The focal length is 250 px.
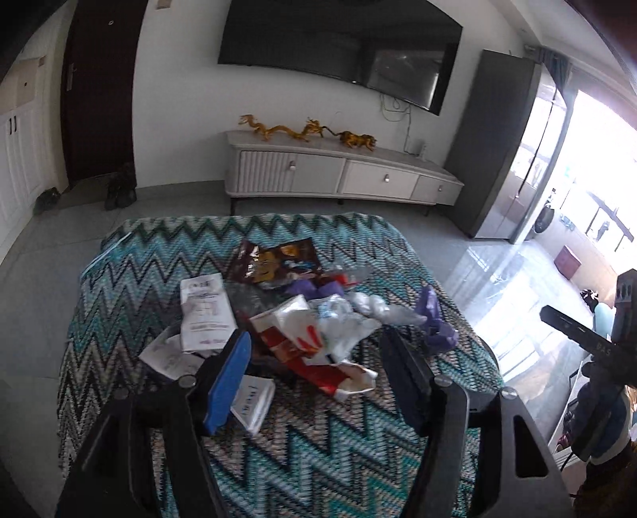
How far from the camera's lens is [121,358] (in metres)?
0.197

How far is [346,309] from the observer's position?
0.772 ft

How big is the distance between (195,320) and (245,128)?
1.334 metres

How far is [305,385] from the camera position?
0.787ft

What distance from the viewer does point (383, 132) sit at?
1525mm

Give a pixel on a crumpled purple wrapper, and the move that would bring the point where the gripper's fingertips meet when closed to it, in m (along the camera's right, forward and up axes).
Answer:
[433,323], offset (0.161, 0.169, -0.040)

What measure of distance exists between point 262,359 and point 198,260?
0.630 feet

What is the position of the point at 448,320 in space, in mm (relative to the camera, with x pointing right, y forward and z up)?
(217, 352, -86)

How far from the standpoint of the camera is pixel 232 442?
6.94 inches

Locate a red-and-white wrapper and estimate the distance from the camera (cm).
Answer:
(306, 342), 21.7 cm

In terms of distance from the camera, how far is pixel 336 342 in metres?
0.203

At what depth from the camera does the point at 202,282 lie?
10.69 inches

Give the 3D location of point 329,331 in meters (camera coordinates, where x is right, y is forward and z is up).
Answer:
(0.012, 0.213, -0.056)

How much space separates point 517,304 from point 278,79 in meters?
2.134

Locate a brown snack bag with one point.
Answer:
[275,259]

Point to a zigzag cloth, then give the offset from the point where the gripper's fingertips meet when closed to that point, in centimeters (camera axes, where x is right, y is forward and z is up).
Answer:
(318, 458), offset (0.4, 5.1, -14.5)

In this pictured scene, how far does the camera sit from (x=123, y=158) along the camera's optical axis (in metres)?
1.113

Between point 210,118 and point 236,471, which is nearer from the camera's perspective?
point 236,471

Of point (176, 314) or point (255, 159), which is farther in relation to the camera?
point (255, 159)

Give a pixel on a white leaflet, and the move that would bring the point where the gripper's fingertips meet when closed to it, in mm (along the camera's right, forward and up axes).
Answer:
[205, 314], offset (-105, 86, -10)

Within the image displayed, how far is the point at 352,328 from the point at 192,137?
1403 mm

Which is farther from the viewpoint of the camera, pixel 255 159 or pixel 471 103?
pixel 471 103
